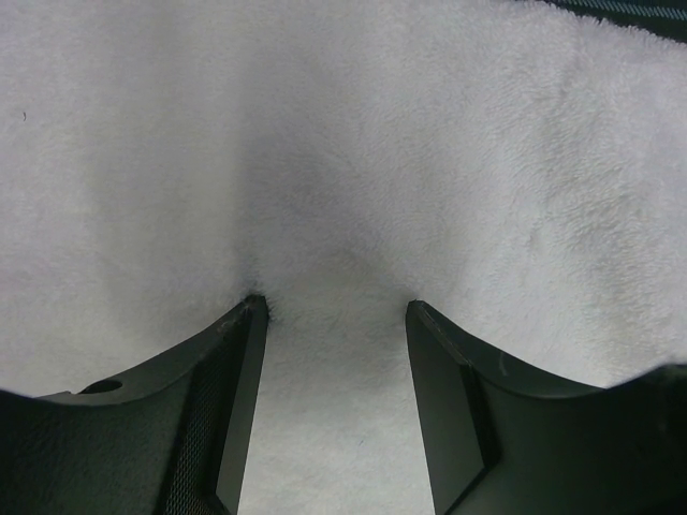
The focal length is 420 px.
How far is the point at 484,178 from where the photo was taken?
150 millimetres

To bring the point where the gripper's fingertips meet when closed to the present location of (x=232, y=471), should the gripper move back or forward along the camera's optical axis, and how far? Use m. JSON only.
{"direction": "back", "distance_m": 0.042}

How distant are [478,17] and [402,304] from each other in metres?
0.100

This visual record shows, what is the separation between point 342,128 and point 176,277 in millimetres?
75

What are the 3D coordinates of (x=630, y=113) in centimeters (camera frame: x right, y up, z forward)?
(10.4, 5.3, 15.1)

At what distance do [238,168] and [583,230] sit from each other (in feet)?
0.426

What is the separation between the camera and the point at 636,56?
0.479 feet

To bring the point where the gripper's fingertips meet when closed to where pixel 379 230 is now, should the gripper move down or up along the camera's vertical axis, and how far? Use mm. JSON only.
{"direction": "up", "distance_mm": 29}

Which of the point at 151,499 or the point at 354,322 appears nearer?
the point at 151,499

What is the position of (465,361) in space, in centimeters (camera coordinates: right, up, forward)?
(2.6, -2.1, 8.9)

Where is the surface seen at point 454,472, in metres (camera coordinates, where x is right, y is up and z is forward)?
(0.024, -0.047, 0.092)

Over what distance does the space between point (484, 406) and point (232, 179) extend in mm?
103

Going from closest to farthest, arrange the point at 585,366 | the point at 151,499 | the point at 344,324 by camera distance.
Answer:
the point at 151,499 < the point at 344,324 < the point at 585,366

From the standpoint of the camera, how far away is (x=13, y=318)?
140mm

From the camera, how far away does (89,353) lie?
0.481 feet

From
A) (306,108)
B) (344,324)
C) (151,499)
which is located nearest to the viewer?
(151,499)

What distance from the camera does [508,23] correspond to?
0.450 ft

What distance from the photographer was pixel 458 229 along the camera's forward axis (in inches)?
6.05

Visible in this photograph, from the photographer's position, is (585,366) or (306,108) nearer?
(306,108)

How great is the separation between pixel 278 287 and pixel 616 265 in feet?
0.439

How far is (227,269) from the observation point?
0.478ft

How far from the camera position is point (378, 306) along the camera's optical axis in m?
0.157

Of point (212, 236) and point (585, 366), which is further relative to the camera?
point (585, 366)

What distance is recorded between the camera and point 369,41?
0.435 feet

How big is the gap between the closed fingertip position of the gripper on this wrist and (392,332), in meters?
0.026

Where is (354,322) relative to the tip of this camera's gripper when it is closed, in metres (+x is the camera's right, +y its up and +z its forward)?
(0.007, -0.005, 0.008)

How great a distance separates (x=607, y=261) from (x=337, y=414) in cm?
12.3
